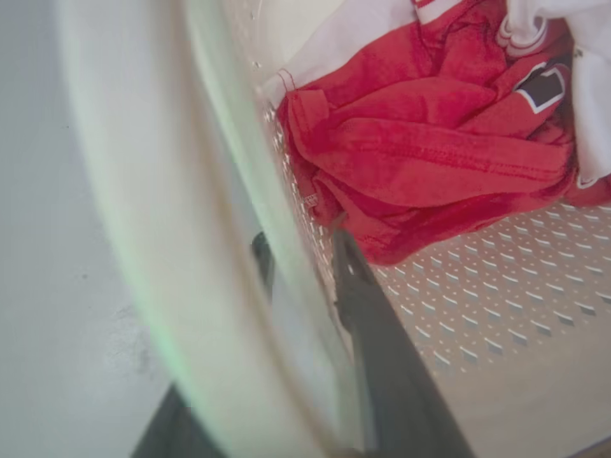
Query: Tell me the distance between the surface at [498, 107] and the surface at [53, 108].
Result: Approximately 26.1 cm.
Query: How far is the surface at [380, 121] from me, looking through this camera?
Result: Depth: 16.8 cm.
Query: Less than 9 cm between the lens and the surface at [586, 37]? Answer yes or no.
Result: no
